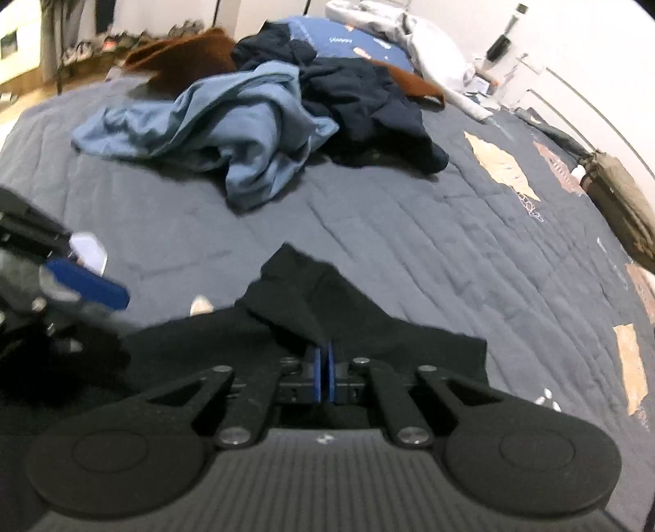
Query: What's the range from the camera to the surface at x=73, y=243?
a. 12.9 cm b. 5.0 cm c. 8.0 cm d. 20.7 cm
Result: d
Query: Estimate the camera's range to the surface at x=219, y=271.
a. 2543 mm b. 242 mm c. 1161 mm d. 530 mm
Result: b
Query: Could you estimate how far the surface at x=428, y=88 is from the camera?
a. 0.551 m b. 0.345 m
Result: a
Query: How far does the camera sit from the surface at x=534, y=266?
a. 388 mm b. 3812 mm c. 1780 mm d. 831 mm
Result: a
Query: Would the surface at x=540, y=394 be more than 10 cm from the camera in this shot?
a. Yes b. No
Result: a
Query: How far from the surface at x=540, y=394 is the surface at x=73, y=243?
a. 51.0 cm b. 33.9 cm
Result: a
